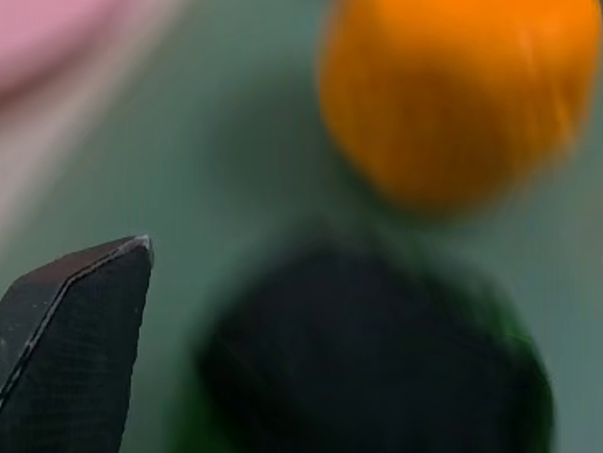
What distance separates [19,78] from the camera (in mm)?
192

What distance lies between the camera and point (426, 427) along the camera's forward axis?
9.9 centimetres

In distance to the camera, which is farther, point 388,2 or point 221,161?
point 221,161

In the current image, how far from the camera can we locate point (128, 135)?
0.186 meters

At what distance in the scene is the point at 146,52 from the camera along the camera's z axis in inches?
8.06

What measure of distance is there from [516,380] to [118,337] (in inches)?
2.53

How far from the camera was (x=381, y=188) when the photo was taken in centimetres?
16.0

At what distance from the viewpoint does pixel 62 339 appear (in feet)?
0.234

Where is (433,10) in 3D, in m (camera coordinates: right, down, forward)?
(0.028, -0.046, 0.136)

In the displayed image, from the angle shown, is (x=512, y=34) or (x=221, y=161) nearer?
(x=512, y=34)

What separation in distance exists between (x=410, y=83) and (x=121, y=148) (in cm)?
8.6

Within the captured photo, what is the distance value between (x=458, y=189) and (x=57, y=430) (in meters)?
0.109

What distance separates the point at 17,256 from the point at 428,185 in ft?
0.332

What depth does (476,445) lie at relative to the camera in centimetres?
10.0

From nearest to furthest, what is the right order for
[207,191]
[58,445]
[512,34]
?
[58,445] → [512,34] → [207,191]

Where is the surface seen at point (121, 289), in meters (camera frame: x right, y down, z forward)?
(-0.024, 0.009, 0.090)

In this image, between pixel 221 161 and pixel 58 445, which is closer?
pixel 58 445

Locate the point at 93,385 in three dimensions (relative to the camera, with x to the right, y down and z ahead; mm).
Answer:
(-24, 19, 78)

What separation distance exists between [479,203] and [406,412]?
7.4cm

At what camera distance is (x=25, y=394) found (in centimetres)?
6.4

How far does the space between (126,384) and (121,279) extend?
0.014 meters

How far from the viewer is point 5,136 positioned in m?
0.185

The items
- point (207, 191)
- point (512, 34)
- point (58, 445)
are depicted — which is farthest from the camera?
point (207, 191)
